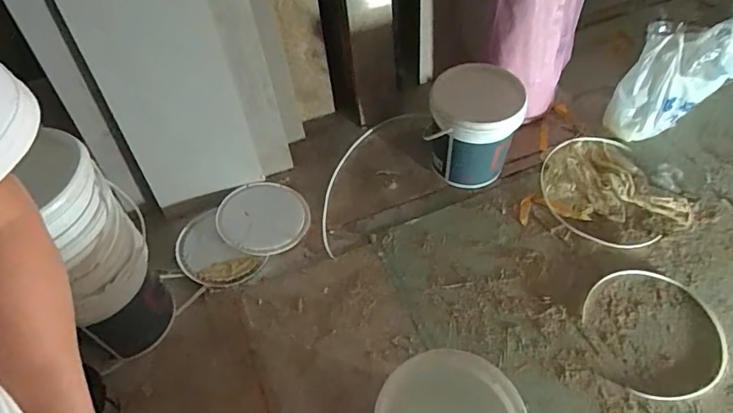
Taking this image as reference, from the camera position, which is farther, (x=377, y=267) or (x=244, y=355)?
(x=377, y=267)

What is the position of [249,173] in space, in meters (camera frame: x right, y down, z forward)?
(-0.420, -0.120, 1.739)

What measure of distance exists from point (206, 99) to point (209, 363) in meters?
0.956

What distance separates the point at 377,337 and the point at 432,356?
0.368m

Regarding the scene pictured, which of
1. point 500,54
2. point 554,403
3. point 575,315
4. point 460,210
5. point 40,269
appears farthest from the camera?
point 500,54

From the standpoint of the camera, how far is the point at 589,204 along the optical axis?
174.6 centimetres

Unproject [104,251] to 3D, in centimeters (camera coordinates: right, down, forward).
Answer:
(-59.5, 10.3, 110.1)

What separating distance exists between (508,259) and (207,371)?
0.987 metres

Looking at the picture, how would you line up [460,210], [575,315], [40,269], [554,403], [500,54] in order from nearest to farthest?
1. [40,269]
2. [554,403]
3. [575,315]
4. [460,210]
5. [500,54]

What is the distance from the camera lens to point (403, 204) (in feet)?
5.650

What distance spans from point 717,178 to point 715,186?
0.176ft

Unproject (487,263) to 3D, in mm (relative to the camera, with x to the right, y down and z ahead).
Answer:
(393, 186, 1582)

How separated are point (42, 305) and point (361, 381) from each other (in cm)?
107.7

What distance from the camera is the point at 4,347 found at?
34.9cm

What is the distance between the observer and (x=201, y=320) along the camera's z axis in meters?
1.479

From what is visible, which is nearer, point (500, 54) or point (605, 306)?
point (605, 306)

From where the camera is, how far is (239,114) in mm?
1710

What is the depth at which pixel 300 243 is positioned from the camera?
5.329 ft

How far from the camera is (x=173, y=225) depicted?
166.4 cm

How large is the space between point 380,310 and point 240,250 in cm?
49.6

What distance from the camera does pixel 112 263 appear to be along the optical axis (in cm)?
111.6

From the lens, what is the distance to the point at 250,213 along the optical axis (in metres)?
1.656

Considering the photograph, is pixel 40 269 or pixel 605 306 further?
pixel 605 306
